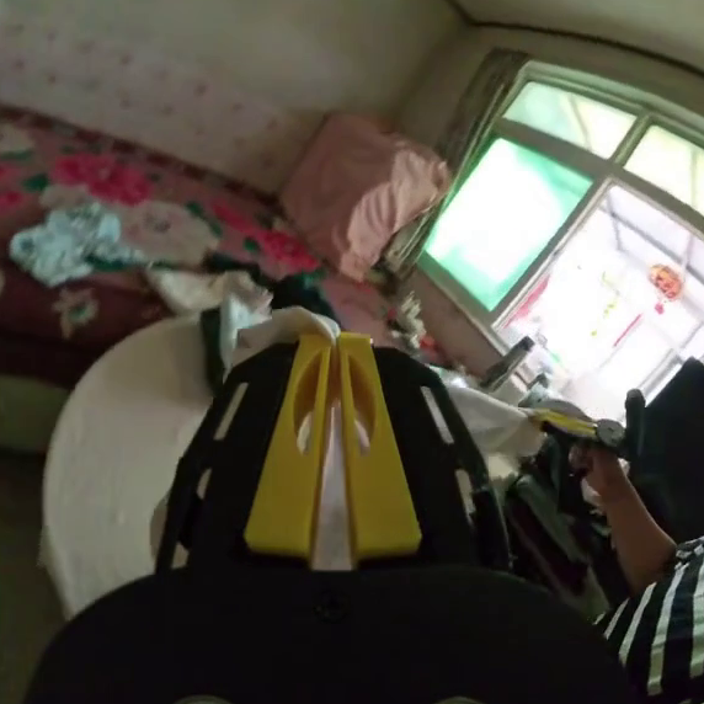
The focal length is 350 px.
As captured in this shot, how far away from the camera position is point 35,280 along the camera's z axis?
573mm

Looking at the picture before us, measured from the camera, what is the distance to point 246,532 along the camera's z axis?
0.062 meters

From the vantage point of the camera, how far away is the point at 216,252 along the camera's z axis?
3.854ft

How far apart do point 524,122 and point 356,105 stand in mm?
1163

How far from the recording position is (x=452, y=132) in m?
1.846

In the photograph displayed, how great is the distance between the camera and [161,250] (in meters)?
0.993

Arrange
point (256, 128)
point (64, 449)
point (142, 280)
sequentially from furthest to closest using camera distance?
point (256, 128), point (142, 280), point (64, 449)

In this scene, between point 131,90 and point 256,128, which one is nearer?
point 131,90

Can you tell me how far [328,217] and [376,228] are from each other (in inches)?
10.94

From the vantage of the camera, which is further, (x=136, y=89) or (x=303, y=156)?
(x=303, y=156)

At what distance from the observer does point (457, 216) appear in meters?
2.009

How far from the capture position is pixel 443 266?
6.654 feet

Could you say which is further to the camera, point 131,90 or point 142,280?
point 131,90

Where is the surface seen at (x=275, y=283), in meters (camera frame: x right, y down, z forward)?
(-0.270, -0.240, 1.178)

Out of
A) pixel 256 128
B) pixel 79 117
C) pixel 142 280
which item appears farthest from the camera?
pixel 256 128

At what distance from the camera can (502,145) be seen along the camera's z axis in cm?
180.7

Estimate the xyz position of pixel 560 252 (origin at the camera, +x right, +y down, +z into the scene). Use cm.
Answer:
(105.9, -48.8, 152.2)

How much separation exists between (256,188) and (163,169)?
2.434 feet

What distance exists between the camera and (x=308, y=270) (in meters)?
1.598

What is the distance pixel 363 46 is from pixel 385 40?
0.598 feet

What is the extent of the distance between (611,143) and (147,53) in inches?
104.80

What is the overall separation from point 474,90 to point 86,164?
223.8 centimetres

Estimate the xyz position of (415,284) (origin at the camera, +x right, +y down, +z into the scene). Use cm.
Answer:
(37.7, -39.4, 199.6)
